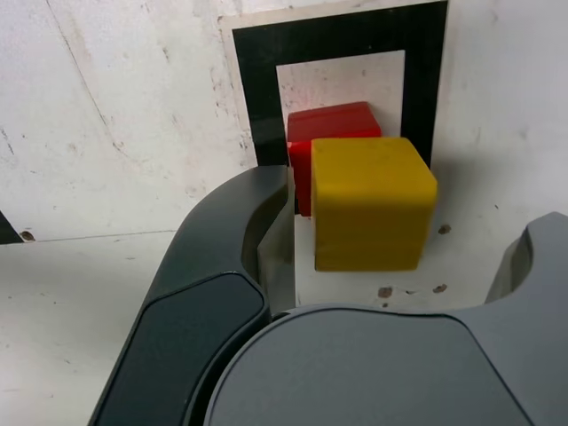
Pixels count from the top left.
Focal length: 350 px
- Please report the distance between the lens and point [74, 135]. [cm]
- 18.7 centimetres.
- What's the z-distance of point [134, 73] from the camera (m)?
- 0.168 metres.
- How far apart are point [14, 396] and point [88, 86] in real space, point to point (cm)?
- 35.1 centimetres.
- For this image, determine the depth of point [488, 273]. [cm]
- 23.4 centimetres.
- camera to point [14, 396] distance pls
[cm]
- 34.9 centimetres.
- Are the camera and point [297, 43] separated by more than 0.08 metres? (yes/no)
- Yes.
